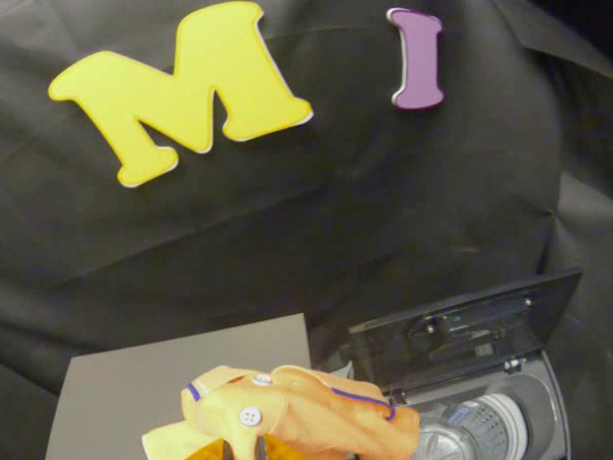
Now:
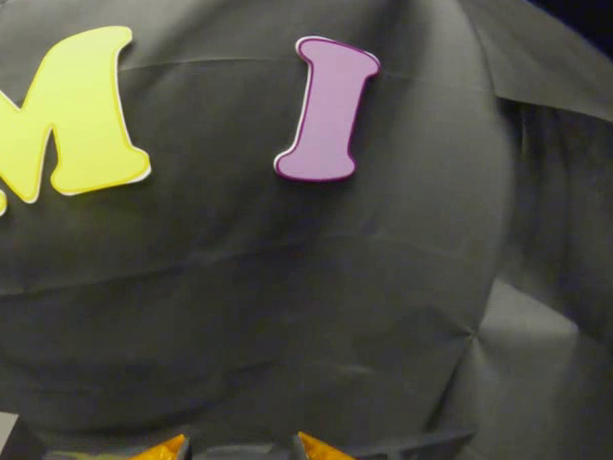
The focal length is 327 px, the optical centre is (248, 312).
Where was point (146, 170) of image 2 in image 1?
[309, 113]
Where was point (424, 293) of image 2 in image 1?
[506, 187]
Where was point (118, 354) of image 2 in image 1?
[287, 264]
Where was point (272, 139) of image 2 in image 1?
[387, 82]
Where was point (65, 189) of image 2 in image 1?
[238, 137]
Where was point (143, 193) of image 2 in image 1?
[299, 131]
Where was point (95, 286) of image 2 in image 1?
[268, 210]
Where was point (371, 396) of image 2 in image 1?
[479, 273]
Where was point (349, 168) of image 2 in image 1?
[440, 97]
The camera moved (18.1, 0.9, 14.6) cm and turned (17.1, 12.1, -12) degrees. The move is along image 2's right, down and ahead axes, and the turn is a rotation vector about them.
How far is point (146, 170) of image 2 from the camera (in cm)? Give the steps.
Match in image 1: (309, 113)
Lens distortion: too large to triangulate
Depth: about 37.6 cm
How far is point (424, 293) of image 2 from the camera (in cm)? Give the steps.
Match in image 1: (506, 187)
Lens distortion: too large to triangulate
Depth: about 53.8 cm
